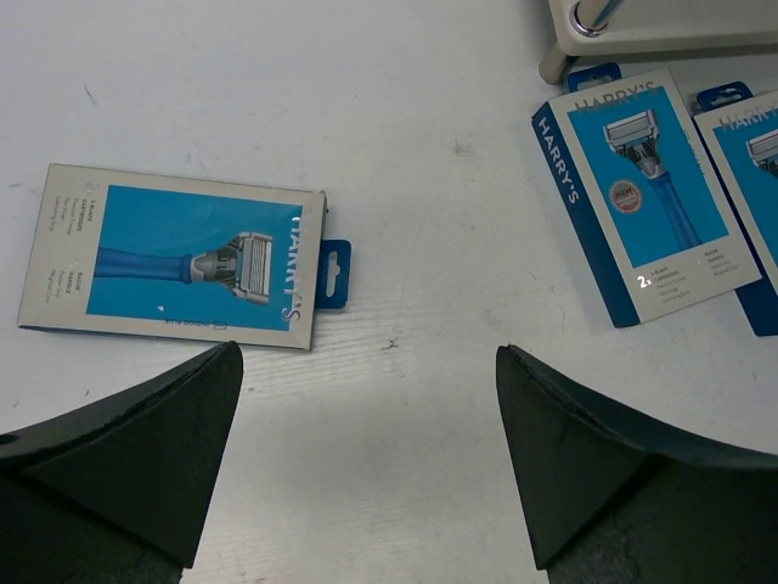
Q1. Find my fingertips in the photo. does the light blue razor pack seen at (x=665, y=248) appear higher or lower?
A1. Higher

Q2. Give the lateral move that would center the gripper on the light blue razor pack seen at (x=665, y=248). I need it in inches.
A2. Right: 8.5 inches

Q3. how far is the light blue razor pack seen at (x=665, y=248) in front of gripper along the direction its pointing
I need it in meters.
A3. 0.180 meters

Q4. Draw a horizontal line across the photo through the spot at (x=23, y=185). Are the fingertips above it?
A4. No

